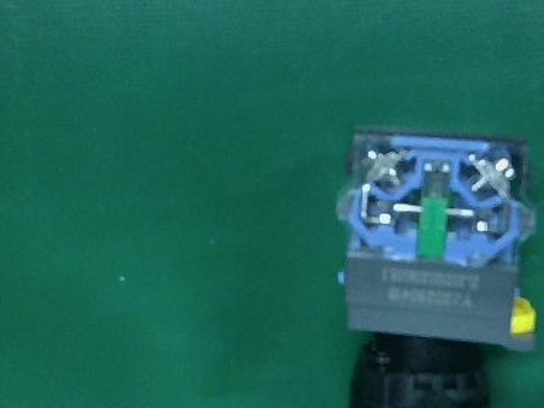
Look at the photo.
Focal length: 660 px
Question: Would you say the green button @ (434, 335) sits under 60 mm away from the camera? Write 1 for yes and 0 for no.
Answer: 0

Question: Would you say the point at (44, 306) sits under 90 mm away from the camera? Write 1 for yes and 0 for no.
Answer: 0

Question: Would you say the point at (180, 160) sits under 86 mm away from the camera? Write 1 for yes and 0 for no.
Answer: 0

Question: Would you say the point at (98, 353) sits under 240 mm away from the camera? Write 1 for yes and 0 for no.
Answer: 1

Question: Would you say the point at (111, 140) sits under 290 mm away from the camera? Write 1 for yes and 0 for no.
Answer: 1

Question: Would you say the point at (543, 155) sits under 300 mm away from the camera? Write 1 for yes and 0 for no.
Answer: 1

